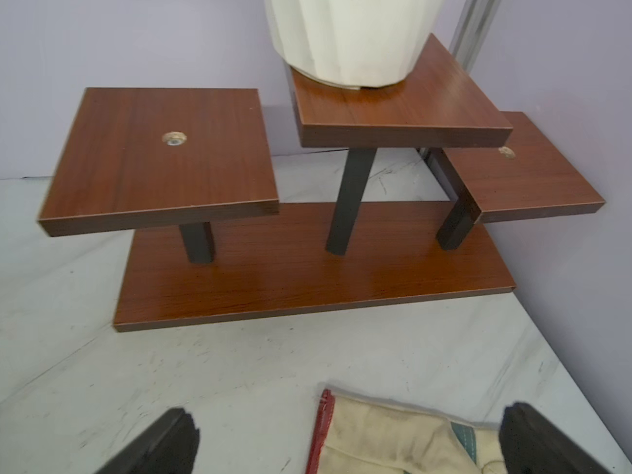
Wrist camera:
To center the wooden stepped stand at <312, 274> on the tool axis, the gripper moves 4.1cm left and 12.4cm down.
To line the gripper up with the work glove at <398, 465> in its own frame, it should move 4.6cm right and 21.1cm down.
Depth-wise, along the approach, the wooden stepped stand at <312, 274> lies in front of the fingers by 27.2cm.
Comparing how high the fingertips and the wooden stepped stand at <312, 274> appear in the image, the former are lower.
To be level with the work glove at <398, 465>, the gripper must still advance 11.4cm.
